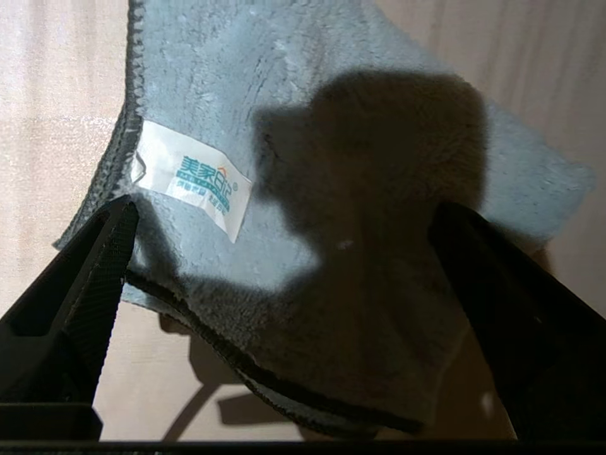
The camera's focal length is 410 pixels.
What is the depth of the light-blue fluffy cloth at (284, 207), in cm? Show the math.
Actual span ~ 11.5 cm
Endpoints: (195, 331), (407, 37)
Span in the image = sqrt((407 - 195)**2 + (331 - 37)**2) = 362 px
Distance from the camera = focal length * actual span / span in the image = 410 * 11.5 / 362 = 13.0 cm
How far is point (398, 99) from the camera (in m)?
0.12
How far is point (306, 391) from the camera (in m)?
0.13
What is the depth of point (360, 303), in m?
0.13
